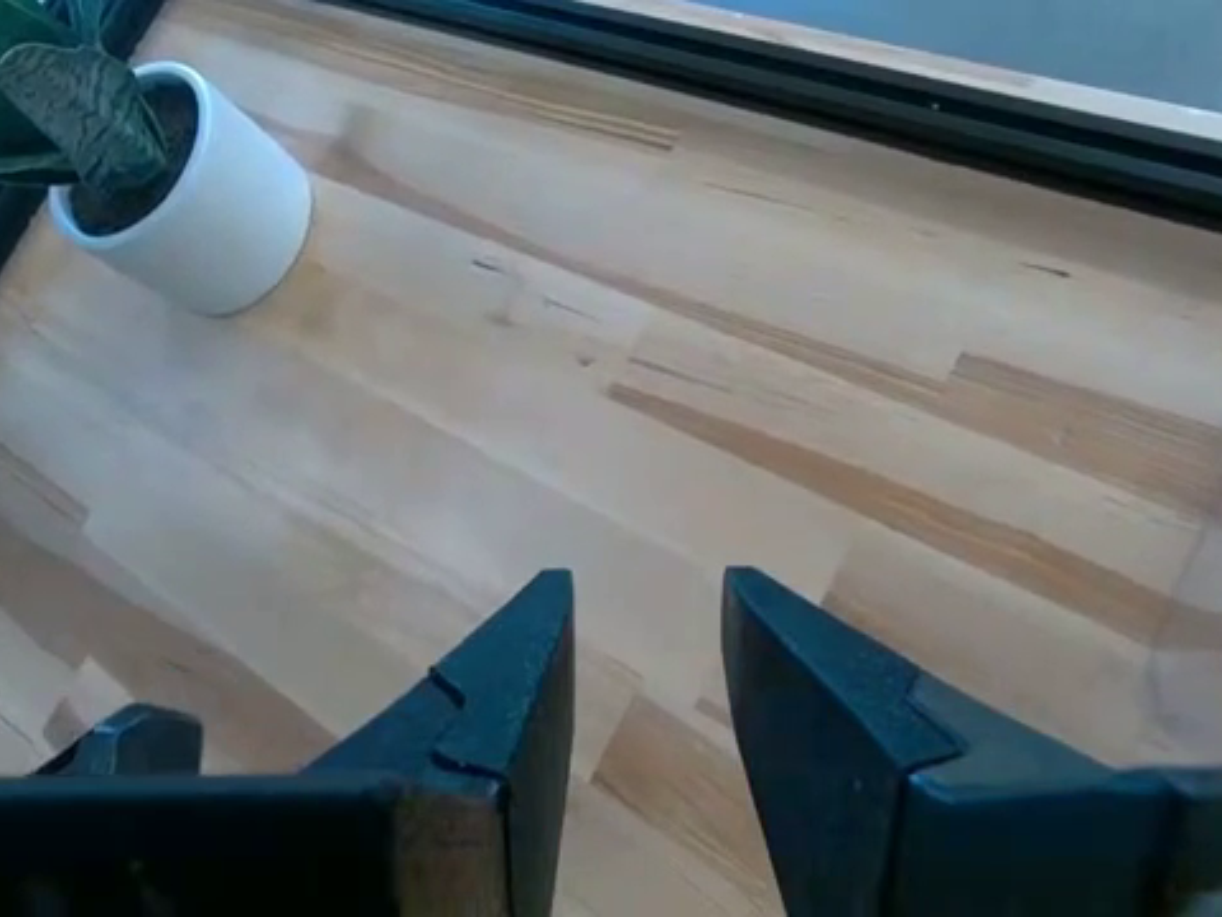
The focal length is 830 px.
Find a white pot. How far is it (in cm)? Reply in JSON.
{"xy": [215, 245], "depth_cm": 38.9}
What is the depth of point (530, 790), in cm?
6.7
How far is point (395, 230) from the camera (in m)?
0.41
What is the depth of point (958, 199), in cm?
31.8
